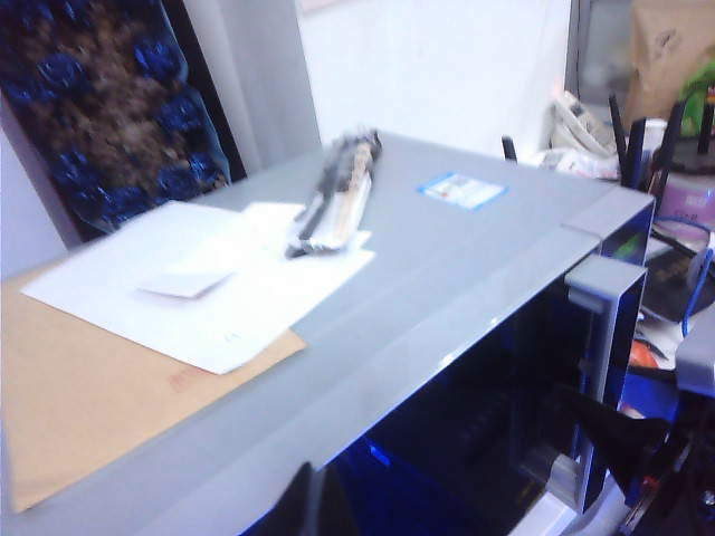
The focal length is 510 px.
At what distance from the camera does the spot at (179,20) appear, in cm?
59.0 cm from the camera.
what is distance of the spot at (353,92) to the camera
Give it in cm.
Looks like 68.6 cm.
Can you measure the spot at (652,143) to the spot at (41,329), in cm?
Roughly 90.0 cm in a straight line.
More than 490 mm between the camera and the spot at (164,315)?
No
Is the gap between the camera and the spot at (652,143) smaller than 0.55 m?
No
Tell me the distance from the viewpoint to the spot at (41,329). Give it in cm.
I'd estimate 32.0 cm.
